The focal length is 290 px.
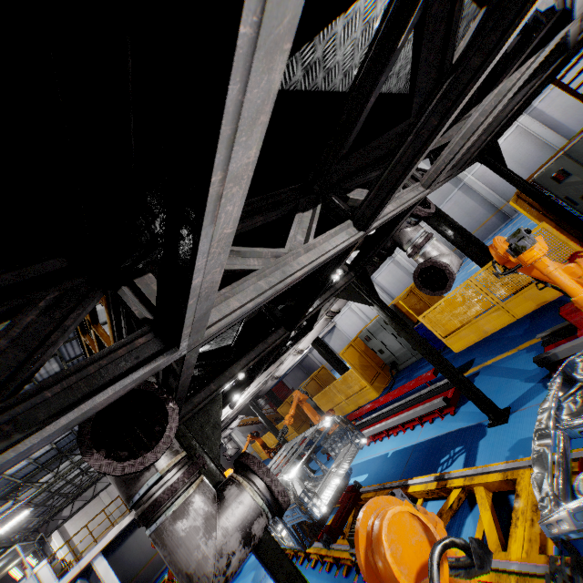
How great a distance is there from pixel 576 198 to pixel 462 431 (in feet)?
19.5

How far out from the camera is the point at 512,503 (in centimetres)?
356

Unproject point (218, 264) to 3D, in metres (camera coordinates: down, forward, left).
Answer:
(-0.10, 1.08, 0.27)

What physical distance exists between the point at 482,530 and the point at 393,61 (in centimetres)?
500

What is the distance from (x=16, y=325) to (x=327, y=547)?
21.4ft

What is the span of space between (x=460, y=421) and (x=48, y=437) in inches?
263

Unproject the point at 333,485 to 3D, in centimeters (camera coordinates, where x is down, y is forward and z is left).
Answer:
(342, 516, -75)

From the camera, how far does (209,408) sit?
336 cm

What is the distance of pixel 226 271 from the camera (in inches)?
76.4

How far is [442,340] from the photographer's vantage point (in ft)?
29.2

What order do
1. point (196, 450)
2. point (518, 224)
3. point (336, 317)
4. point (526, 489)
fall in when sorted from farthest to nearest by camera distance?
point (336, 317) > point (518, 224) > point (526, 489) > point (196, 450)

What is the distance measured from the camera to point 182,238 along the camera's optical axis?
3.34 ft

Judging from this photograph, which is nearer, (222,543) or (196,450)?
(222,543)

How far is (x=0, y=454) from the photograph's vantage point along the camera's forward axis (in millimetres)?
1008

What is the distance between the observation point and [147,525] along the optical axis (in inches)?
81.0

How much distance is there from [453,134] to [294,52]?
2935 millimetres

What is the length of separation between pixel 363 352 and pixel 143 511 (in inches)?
455

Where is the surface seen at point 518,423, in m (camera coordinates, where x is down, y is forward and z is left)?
(2.04, 4.52, -3.52)

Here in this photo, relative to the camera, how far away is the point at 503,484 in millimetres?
3656

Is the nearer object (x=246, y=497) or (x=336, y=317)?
(x=246, y=497)

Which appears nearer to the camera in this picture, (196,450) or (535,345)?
(196,450)

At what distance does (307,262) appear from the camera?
2303 mm

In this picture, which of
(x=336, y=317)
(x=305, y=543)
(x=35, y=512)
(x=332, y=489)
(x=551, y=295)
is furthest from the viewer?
(x=336, y=317)
